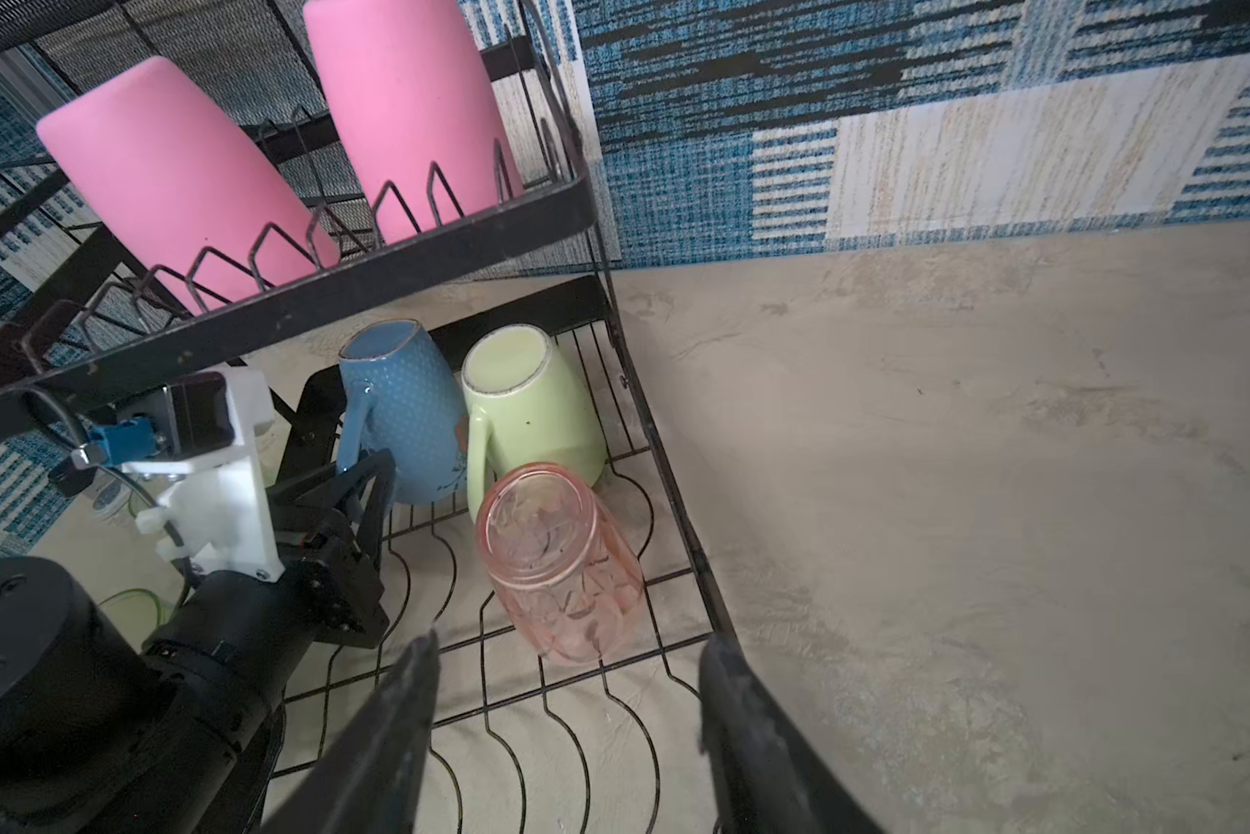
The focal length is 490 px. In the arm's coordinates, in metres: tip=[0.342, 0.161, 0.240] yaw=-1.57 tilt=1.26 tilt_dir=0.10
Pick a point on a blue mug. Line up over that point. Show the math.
Blue mug: pixel (404, 415)
Spot straight below the gripper: (691, 823)
Gap right in the picture ≈ -0.147 m
Gap up in the picture ≈ 0.188 m
Picture right, in the arm's axes = (cos(yaw), sin(yaw)) = (cos(-1.57), sin(-1.57)) = (0.001, -1.000)
Picture up, in the arm's axes = (-sin(yaw), cos(yaw)) = (1.000, 0.001)
Move = gap right · picture right + gap up · picture up = -0.147 · (0.001, -1.000) + 0.188 · (1.000, 0.001) = (0.188, 0.147) m
New position = tip + move = (0.342, 0.161) + (0.188, 0.147) = (0.530, 0.308) m
Length of the move = √(0.188² + 0.147²) = 0.239 m
Lined up before moving (within 0.02 m)? 0.239 ≥ 0.02, so no
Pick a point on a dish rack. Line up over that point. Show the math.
Dish rack: pixel (536, 716)
Spot straight below the gripper: (691, 823)
Gap right in the picture ≈ -0.082 m
Gap up in the picture ≈ 0.046 m
Picture right, in the arm's axes = (cos(yaw), sin(yaw)) = (cos(-1.57), sin(-1.57)) = (0.001, -1.000)
Picture up, in the arm's axes = (-sin(yaw), cos(yaw)) = (1.000, 0.001)
Move = gap right · picture right + gap up · picture up = -0.082 · (0.001, -1.000) + 0.046 · (1.000, 0.001) = (0.046, 0.082) m
New position = tip + move = (0.342, 0.161) + (0.046, 0.082) = (0.388, 0.243) m
Length of the move = √(0.046² + 0.082²) = 0.094 m
Lined up before moving (within 0.02 m)? 0.094 ≥ 0.02, so no
